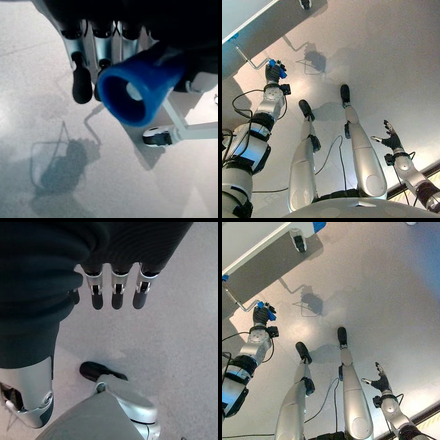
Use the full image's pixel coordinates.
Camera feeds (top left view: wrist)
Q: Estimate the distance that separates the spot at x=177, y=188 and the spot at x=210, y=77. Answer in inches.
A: Somewhere around 26.4 in.
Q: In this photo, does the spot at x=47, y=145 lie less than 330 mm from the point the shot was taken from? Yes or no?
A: no
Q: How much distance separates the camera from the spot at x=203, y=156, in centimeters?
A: It's about 69.9 cm away.
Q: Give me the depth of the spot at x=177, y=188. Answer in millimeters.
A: It's about 581 mm away.
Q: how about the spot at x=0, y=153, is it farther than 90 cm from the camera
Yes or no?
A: no
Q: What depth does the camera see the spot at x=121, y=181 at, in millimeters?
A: 497 mm.
